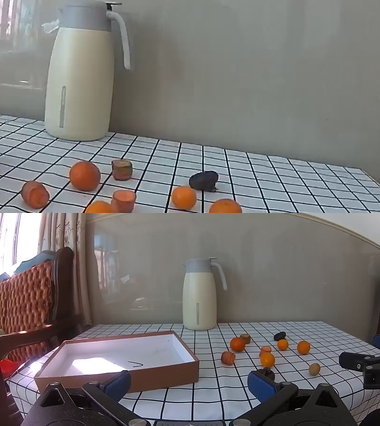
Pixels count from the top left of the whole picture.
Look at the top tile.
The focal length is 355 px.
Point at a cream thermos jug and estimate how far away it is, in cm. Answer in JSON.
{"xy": [83, 71], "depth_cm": 63.5}
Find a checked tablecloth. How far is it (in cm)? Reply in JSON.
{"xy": [298, 183], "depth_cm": 58.9}
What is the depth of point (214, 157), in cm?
67.3
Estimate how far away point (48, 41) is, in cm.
76.8
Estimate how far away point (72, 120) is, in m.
0.652
